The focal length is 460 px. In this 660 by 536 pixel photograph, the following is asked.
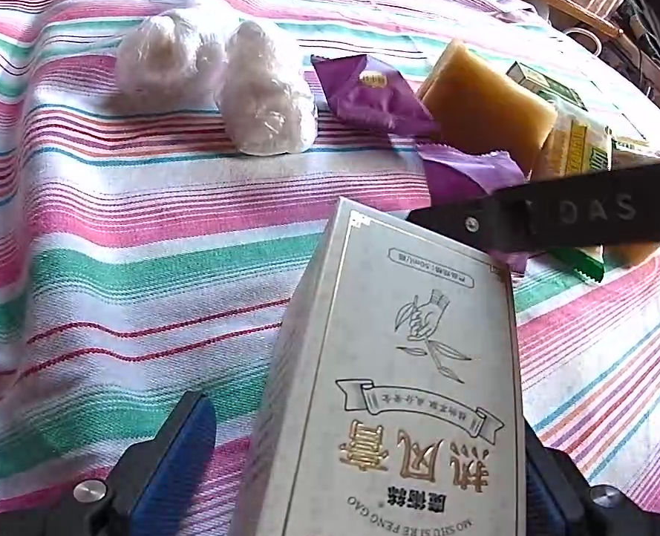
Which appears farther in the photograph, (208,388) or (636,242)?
(208,388)

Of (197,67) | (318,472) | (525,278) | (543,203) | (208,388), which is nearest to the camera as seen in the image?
(318,472)

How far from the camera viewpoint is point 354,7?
338 millimetres

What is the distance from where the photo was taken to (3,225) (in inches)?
5.20

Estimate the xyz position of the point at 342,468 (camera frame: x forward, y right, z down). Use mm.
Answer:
(77, 2, 36)

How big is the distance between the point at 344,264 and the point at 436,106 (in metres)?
0.169

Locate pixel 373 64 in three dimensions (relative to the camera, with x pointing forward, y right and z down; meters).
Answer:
(0.205, 0.020, -0.099)

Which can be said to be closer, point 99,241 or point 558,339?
point 99,241

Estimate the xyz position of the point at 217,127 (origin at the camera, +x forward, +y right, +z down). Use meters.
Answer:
(0.189, -0.049, -0.061)

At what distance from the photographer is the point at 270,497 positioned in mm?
71

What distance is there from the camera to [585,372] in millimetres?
177

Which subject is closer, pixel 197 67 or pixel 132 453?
pixel 132 453

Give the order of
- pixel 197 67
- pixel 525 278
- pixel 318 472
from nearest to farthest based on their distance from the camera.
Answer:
1. pixel 318 472
2. pixel 197 67
3. pixel 525 278

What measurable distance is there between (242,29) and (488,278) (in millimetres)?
144

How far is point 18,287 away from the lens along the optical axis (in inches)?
4.57

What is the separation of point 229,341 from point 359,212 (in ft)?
0.185

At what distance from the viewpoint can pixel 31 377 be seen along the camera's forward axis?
9.8cm

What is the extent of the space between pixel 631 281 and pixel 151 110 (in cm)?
28.0

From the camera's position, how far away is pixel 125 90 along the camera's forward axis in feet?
0.559

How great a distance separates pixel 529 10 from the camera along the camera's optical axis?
0.645m

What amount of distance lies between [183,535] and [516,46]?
0.530 meters

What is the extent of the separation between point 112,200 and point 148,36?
0.074m

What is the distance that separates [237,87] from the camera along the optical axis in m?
0.174
